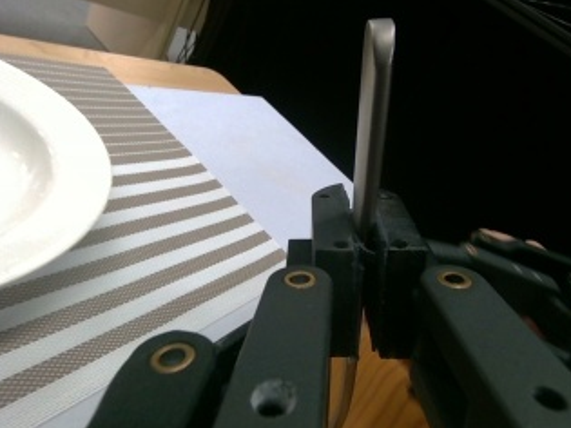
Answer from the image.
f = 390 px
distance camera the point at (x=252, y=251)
0.328 m
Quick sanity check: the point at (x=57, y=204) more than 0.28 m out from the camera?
no
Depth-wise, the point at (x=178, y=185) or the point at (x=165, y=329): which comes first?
the point at (x=165, y=329)
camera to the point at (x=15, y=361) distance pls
0.185 m
